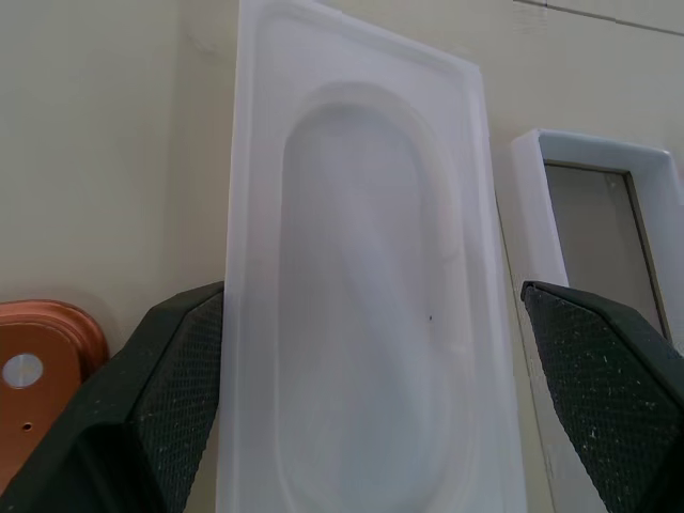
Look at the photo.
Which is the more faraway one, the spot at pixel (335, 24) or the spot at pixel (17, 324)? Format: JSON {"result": "spot at pixel (335, 24)"}
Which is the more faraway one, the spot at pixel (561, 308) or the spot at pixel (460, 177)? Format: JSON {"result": "spot at pixel (460, 177)"}
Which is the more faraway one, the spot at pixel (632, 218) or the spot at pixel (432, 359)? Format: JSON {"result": "spot at pixel (632, 218)"}
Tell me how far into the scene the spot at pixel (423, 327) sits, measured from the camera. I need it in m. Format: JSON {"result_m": 0.127}
